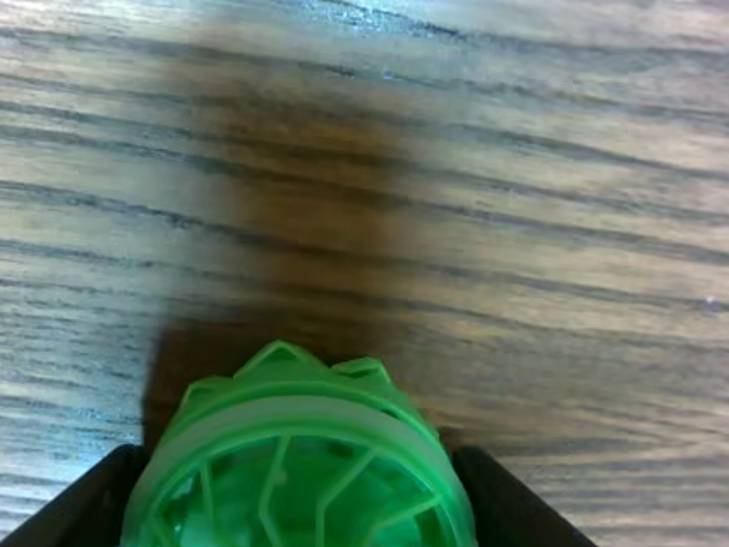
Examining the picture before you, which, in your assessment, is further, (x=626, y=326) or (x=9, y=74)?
(x=626, y=326)

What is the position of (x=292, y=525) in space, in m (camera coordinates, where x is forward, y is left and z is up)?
(0.073, 0.010, -0.034)

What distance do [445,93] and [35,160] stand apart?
64 mm

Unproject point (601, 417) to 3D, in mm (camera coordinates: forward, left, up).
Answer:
(106, -42, -26)

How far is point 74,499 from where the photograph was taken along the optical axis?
0.067 metres

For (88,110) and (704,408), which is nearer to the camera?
(88,110)

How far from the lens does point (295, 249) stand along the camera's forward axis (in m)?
0.090

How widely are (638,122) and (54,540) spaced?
9.9 cm

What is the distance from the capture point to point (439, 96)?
87 millimetres

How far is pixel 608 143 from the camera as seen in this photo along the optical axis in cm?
9.2

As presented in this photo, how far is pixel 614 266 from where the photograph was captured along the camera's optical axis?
98 millimetres

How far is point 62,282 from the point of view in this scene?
0.087m

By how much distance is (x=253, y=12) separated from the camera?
80 mm

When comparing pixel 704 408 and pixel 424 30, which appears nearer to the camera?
pixel 424 30

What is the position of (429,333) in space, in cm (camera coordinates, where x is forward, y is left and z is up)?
(9.7, -1.1, -1.0)

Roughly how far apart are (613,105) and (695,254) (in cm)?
2.9

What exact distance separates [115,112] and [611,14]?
7.6cm

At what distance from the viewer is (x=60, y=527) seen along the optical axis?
61mm

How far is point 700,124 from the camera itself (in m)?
0.093

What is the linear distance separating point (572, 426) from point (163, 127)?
3.45 inches

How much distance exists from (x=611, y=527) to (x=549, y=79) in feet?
0.277
